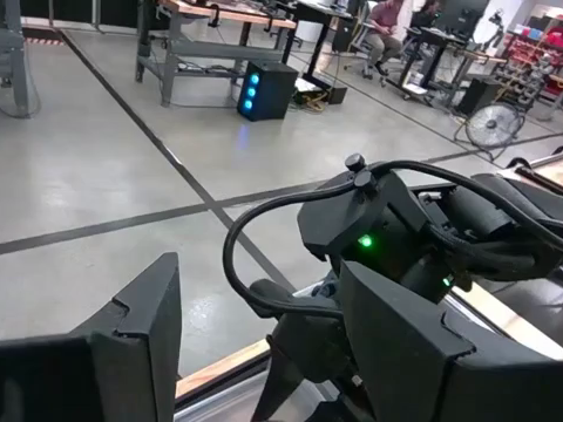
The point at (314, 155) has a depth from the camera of 11ft.
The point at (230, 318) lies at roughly 5ft from the camera.
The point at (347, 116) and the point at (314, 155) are 4ft apart.
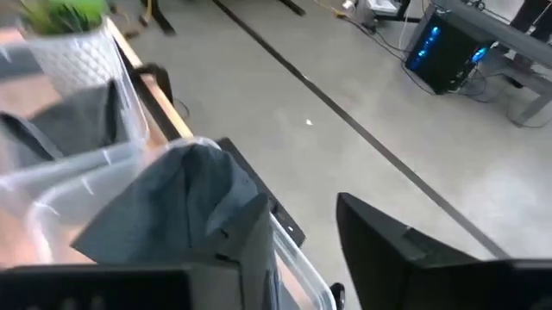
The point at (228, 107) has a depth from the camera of 6ft.
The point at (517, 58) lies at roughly 8ft from the camera.
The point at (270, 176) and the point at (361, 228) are 5ft apart.
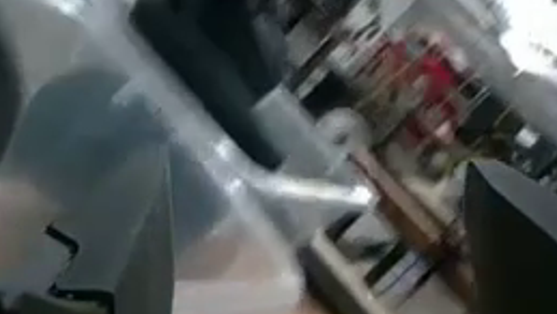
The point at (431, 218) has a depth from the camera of 6ft.
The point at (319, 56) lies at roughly 19ft from the camera.
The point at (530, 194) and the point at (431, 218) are 6ft apart.
